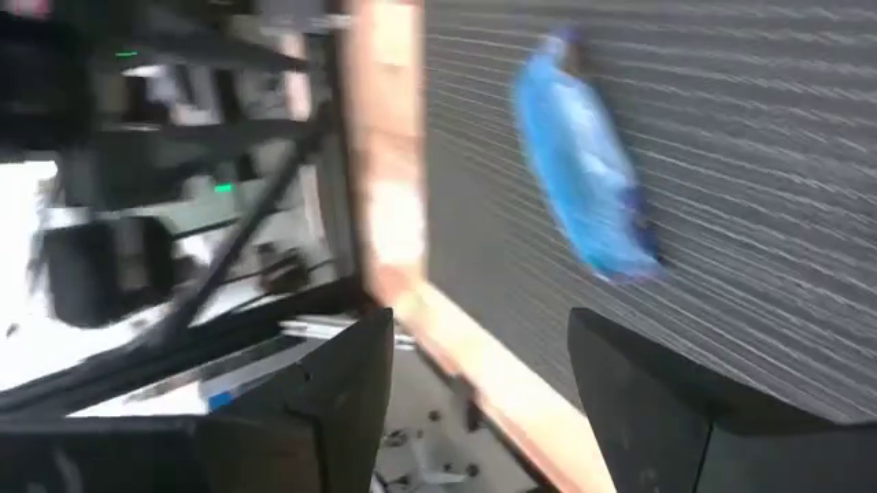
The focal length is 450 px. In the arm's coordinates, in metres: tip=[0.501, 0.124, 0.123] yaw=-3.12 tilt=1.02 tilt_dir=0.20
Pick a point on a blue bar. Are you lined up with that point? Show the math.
Blue bar: pixel (583, 165)
Going straight down, the gripper lands at: (753, 211)
Error right in the image ≈ -0.063 m
Error up in the image ≈ 0.004 m
Image right, in the arm's axes = (cos(yaw), sin(yaw)) = (cos(-3.12), sin(-3.12)) = (-1.000, -0.022)
Image up, in the arm's axes = (-sin(yaw), cos(yaw)) = (0.022, -1.000)
Move = error right * image right + error up * image up = -0.063 * (-1.000, -0.022) + 0.004 * (0.022, -1.000) = (0.063, -0.003) m
New position = tip + move = (0.501, 0.124) + (0.063, -0.003) = (0.564, 0.121) m
Distance to move = sqrt(0.063^2 + (-0.003)^2) = 0.063 m
Lined up (within 0.02 m)? 0.063 >= 0.02, so no
